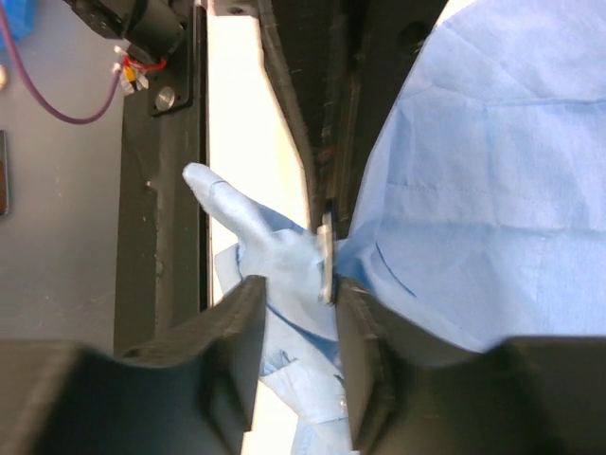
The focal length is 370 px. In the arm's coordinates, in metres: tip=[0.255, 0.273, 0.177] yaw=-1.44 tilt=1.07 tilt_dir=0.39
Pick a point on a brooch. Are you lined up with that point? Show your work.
Brooch: pixel (327, 257)
Spot straight below the gripper: (298, 273)
Offset right in the picture ~ 0.014 m
Offset up in the picture ~ 0.006 m
Picture right, in the arm's axes = (cos(yaw), sin(yaw)) = (cos(-1.44), sin(-1.44)) = (0.130, -0.991)
Picture up, in the arm's axes = (-sin(yaw), cos(yaw)) = (0.991, 0.130)
Move = offset right * picture right + offset up * picture up = 0.014 * (0.130, -0.991) + 0.006 * (0.991, 0.130) = (0.008, -0.013) m
New position = tip + move = (0.255, 0.273) + (0.008, -0.013) = (0.263, 0.260) m
Length of the move = sqrt(0.008**2 + (-0.013)**2) = 0.015 m
Lined up (within 0.02 m)? 0.015 < 0.02, so yes
